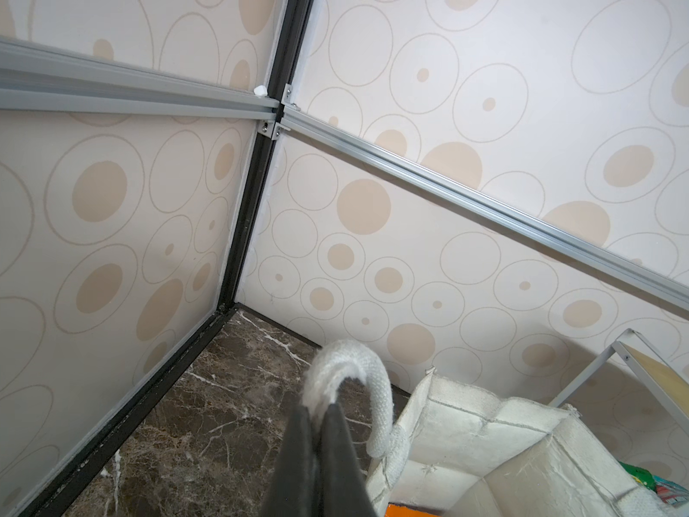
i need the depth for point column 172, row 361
53.6cm
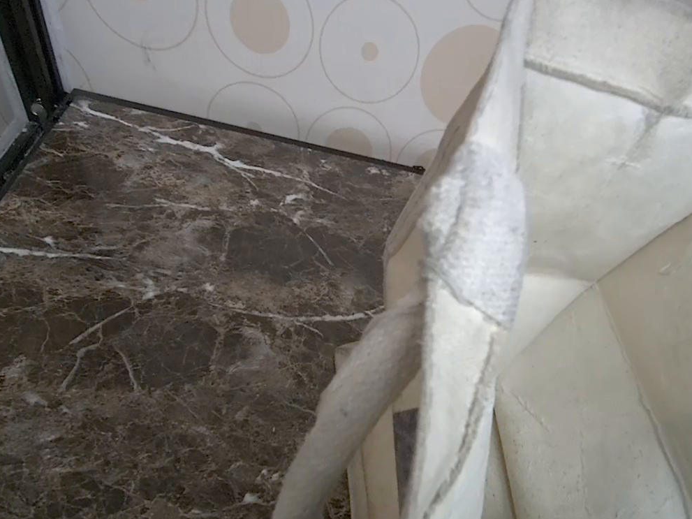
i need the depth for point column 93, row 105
50.9cm
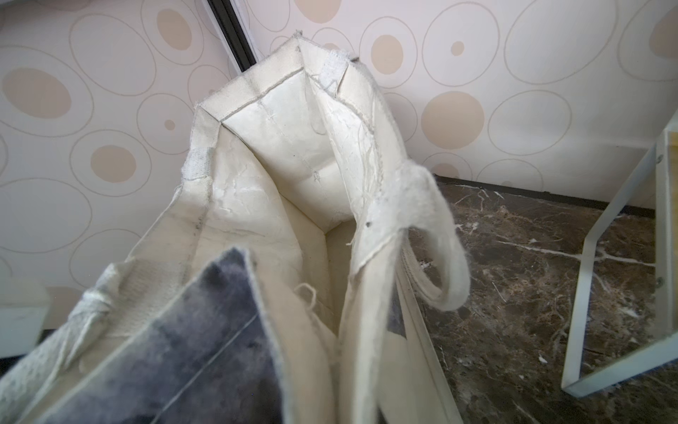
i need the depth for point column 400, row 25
36.7cm
